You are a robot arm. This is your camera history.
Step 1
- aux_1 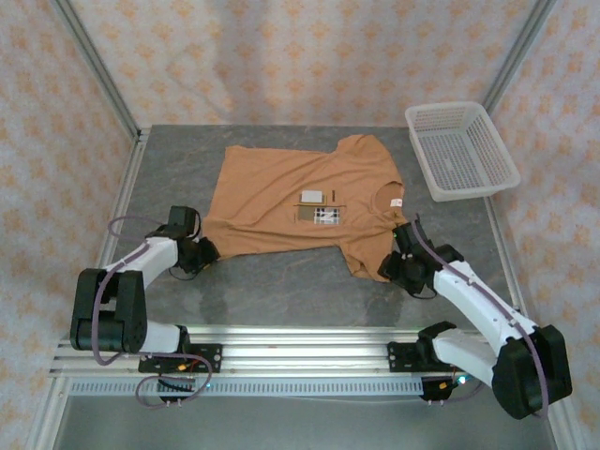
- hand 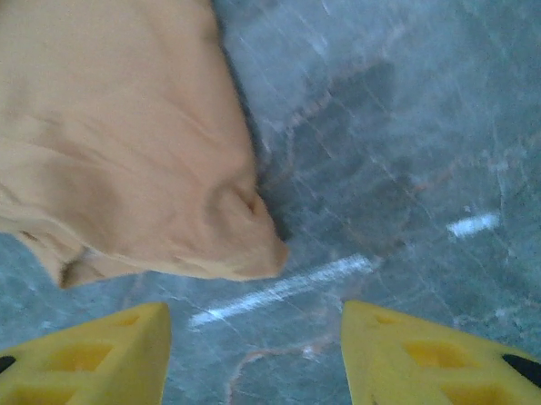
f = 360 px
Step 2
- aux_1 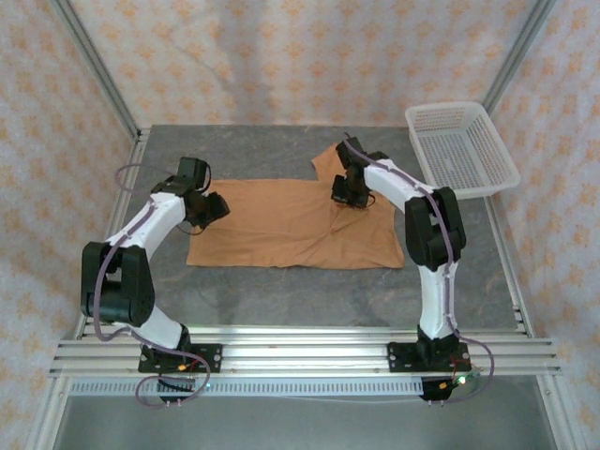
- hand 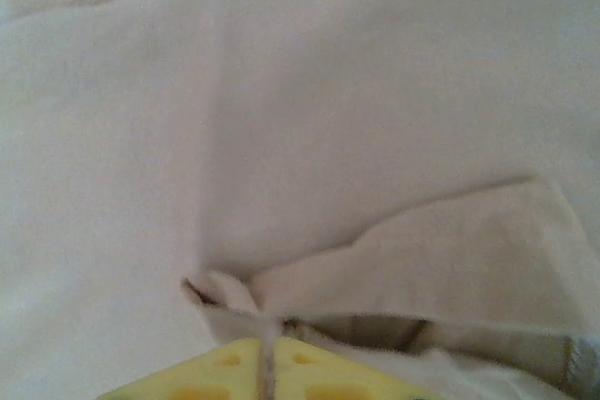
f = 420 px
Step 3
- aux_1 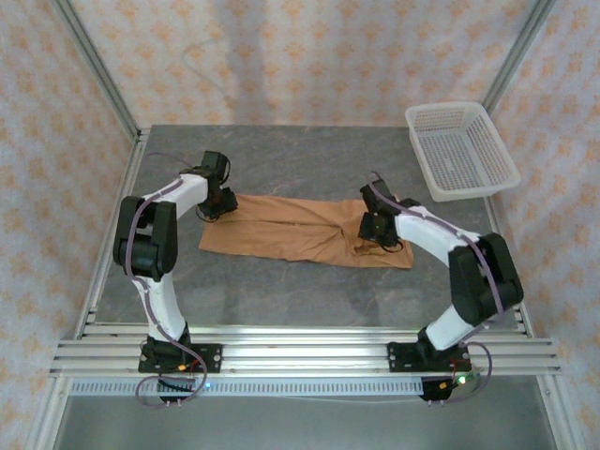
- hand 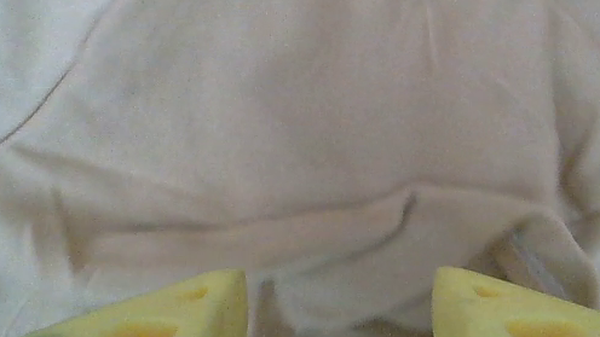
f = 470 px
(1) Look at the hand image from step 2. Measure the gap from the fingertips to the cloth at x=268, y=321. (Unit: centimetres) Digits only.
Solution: 2.1
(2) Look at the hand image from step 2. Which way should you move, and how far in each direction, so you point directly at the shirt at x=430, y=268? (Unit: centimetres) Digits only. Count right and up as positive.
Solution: +4.2, +1.0
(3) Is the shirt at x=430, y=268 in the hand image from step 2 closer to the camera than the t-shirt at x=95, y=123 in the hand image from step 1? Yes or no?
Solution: Yes
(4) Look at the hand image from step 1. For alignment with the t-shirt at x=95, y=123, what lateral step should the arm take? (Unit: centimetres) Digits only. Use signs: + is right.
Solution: -6.6
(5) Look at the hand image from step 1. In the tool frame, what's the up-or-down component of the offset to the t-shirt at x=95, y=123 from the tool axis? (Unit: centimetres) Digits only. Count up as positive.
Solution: +3.1
